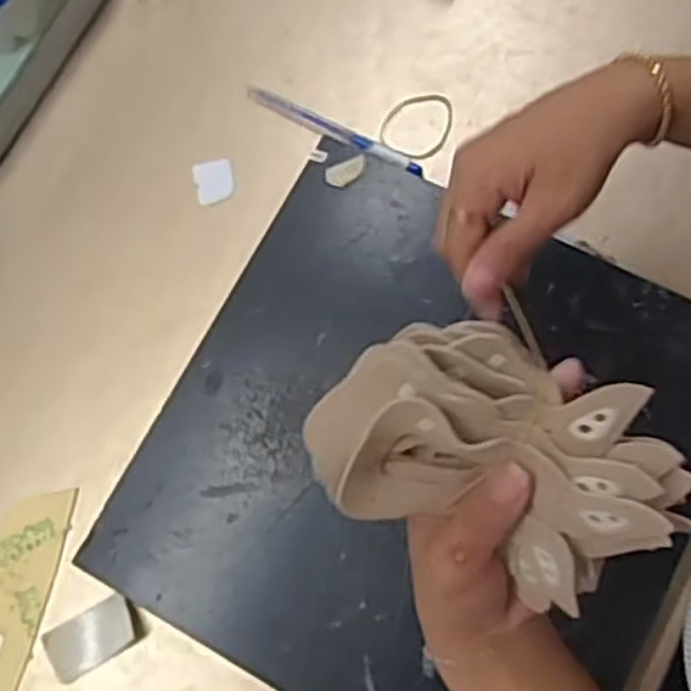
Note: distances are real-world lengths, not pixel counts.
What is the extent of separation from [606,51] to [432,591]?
0.385m

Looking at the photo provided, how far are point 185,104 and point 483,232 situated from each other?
0.964 feet

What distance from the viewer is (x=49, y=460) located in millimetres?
572

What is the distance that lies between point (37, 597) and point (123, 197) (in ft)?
0.852

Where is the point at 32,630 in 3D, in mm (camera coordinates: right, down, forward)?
(-184, 168, 550)

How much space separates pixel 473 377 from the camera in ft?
1.083

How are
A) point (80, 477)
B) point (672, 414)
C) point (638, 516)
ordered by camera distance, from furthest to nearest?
point (80, 477) → point (672, 414) → point (638, 516)

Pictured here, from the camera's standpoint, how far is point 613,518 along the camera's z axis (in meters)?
0.329

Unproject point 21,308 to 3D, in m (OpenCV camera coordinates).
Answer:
(-0.212, -0.025, 0.604)

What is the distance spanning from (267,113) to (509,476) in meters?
0.360

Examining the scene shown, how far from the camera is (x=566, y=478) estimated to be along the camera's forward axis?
33.4cm

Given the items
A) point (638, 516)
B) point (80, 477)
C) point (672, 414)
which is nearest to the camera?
point (638, 516)

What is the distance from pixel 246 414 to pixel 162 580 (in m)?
0.104

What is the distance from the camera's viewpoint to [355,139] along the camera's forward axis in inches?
22.99

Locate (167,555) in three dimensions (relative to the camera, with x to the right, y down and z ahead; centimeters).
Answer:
(-10.0, 11.9, 52.2)

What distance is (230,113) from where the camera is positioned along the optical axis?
61.5 cm

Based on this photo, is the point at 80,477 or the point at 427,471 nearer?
the point at 427,471

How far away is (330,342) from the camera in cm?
53.9

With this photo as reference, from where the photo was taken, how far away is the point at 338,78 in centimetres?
60.7

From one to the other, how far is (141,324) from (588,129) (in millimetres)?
315

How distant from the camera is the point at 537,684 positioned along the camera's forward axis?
0.395 meters
